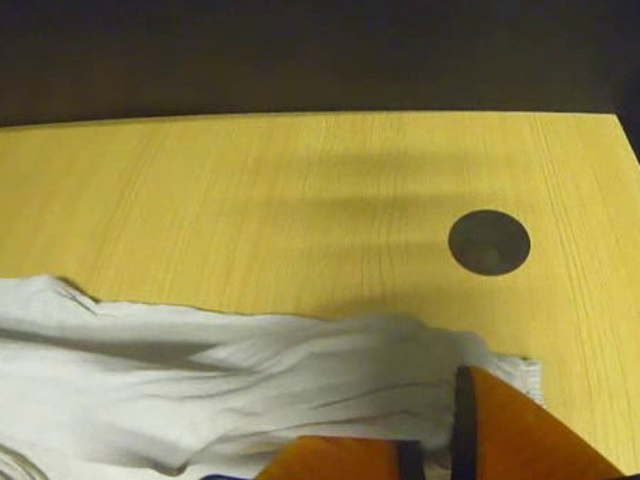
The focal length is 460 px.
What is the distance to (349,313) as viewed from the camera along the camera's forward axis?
225 mm

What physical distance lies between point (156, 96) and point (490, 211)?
24.8 cm

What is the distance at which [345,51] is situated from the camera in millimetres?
243

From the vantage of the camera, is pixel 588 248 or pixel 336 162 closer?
pixel 588 248

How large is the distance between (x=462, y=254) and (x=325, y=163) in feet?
0.350

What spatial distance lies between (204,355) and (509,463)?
6.58 inches

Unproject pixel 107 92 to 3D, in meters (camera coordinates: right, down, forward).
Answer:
(-0.167, -0.114, 0.297)

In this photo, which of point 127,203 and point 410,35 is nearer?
point 410,35

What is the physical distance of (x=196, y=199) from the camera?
0.928 ft

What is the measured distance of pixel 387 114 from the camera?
0.968ft

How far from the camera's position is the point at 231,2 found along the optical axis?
207 millimetres

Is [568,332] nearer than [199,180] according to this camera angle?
Yes

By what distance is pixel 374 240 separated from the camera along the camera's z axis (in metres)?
0.245

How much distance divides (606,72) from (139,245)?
32.9 cm

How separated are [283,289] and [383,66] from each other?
6.28 inches

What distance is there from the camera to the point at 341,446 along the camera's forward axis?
0.324 ft

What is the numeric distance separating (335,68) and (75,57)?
18.4cm

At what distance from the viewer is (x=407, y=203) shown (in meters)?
0.253

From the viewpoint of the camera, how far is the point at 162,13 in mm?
216

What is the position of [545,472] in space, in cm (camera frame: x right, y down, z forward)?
(4.2, 5.8, 7.4)

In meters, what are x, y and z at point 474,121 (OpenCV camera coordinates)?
(0.102, -0.089, 0.277)
